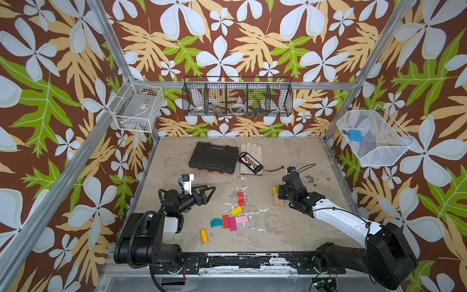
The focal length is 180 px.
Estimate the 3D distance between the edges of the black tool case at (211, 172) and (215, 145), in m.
0.196
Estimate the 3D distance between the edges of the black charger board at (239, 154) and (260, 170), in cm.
16.1
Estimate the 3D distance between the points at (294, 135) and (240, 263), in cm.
88.5
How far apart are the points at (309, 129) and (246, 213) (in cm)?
73.3
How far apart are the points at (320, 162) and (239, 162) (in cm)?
51.0
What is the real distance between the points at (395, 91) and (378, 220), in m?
0.570
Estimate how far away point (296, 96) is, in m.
1.020
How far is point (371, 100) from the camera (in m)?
0.870
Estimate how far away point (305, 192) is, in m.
0.674
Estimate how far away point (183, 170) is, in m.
1.062
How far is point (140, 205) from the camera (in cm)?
93.2
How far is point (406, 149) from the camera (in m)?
0.674
